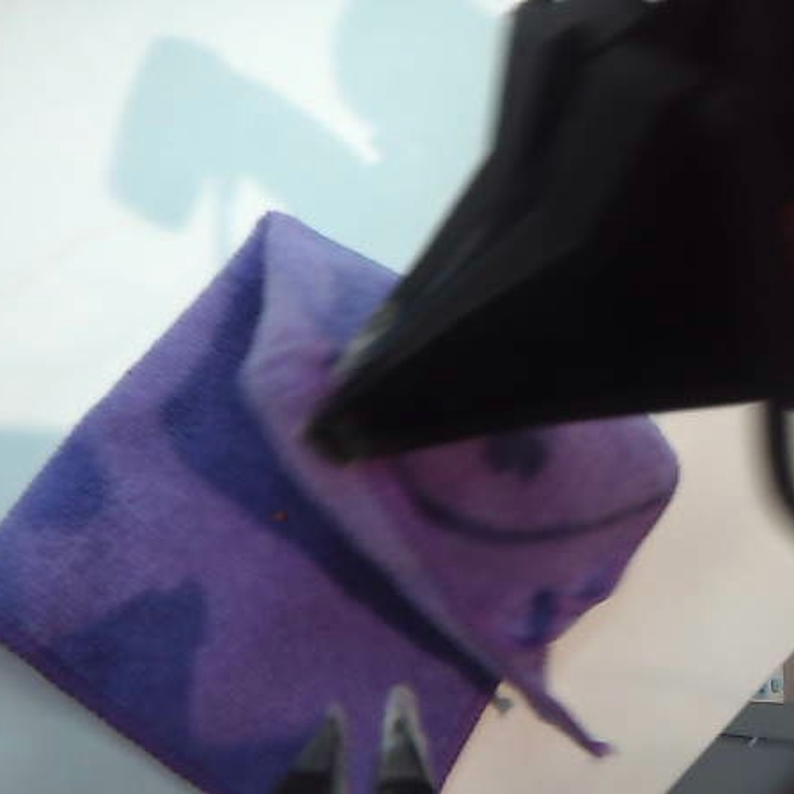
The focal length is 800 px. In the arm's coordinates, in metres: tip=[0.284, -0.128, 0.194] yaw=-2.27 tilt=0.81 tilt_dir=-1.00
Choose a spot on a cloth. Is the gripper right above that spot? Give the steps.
Cloth: at (210, 583)
Where the gripper would land: (254, 681)
Error right in the image: about -0.015 m
Error up in the image: about 0.027 m
Image right, in the arm's axes = (cos(yaw), sin(yaw)) = (cos(-2.27), sin(-2.27)) = (-0.644, -0.765)
Image up, in the arm's axes = (-sin(yaw), cos(yaw)) = (0.765, -0.644)
Move = error right * image right + error up * image up = -0.015 * (-0.644, -0.765) + 0.027 * (0.765, -0.644) = (0.030, -0.006) m
Goal = tip + move = (0.284, -0.128) + (0.030, -0.006) = (0.314, -0.134) m
Distance to move = sqrt(0.030^2 + (-0.006)^2) = 0.031 m
Lined up (within 0.02 m)? 0.031 >= 0.02, so no
